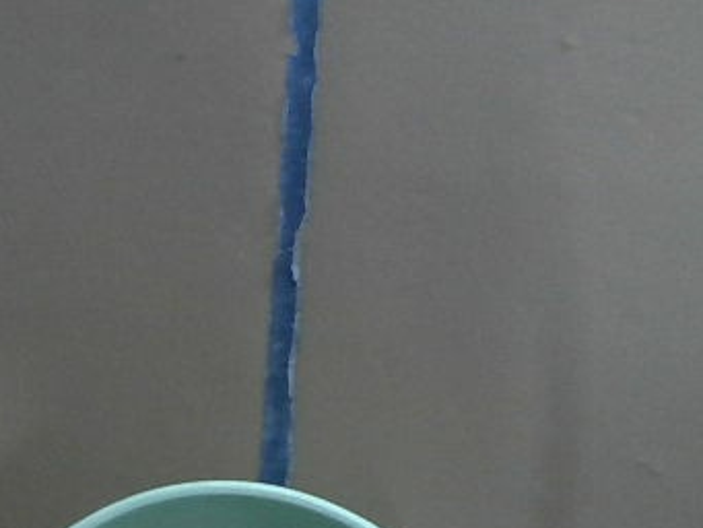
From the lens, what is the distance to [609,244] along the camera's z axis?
0.929ft

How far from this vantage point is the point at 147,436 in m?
0.281

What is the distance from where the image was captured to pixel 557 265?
28.3cm

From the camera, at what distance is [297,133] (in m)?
0.287

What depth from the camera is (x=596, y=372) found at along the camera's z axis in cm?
28.1

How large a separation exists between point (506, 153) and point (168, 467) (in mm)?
136

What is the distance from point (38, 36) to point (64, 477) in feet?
0.446

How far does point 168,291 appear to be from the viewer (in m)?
0.284

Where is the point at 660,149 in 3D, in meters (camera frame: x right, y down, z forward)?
(0.090, -0.034, 0.285)

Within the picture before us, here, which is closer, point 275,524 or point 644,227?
point 275,524

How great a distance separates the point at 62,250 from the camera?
0.936 ft

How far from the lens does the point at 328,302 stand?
0.283 m

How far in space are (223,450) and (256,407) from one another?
0.016 m

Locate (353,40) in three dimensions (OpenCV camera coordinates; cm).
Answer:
(0.1, -6.8, 28.8)

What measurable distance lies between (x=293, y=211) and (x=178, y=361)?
0.186 ft

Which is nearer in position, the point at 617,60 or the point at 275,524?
the point at 275,524

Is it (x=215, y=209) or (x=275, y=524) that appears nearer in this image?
(x=275, y=524)

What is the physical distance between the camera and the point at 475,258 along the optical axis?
0.283m

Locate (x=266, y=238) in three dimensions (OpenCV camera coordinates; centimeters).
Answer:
(-2.5, -0.8, 28.4)

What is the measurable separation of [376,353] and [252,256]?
4.7 centimetres

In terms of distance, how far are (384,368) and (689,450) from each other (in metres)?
0.089
